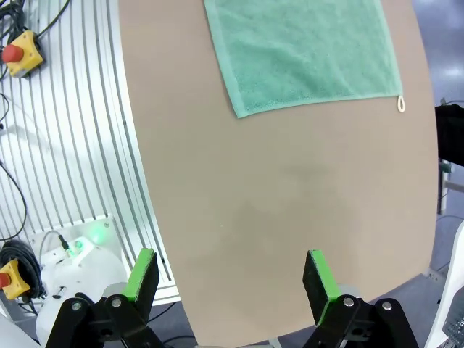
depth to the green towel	14.6 inches.
